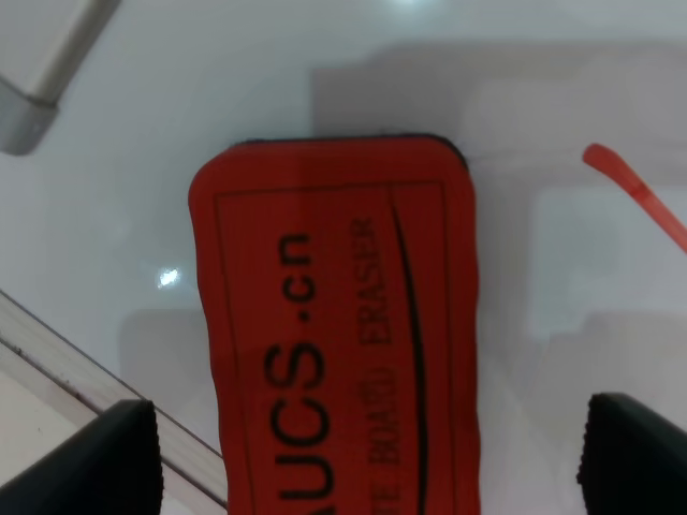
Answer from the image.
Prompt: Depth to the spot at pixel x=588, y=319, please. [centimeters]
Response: It's about 15.1 centimeters away.

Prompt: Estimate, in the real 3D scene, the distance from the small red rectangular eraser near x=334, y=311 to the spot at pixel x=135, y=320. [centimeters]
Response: 5.8 centimeters or so.

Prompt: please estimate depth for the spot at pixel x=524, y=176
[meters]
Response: Approximately 0.143 meters.

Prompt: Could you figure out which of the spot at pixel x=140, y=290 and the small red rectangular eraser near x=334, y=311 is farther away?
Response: Looks like the spot at pixel x=140, y=290.

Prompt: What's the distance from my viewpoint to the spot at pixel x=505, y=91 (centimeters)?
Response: Approximately 13.8 centimeters.

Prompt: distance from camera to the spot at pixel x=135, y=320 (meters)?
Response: 0.162 meters, roughly.

